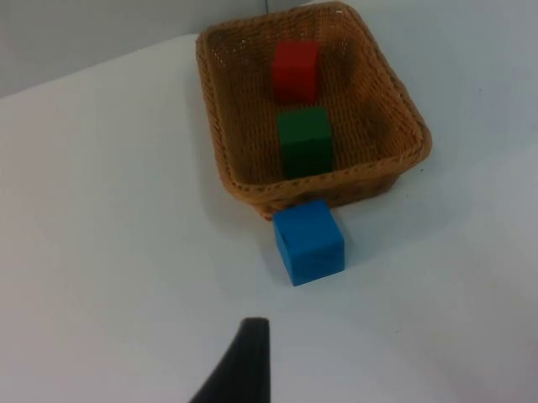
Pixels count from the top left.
[request] Ignore everything else; how wide is the red cube @ (294, 71) in cm? A rough figure will do. Digits only.
[reply] 5
[request] Give the 3D distance separating the basket @ (382, 136) and the red cube @ (294, 71). (in cm) A rough figure will do. Digits only.
[reply] 12
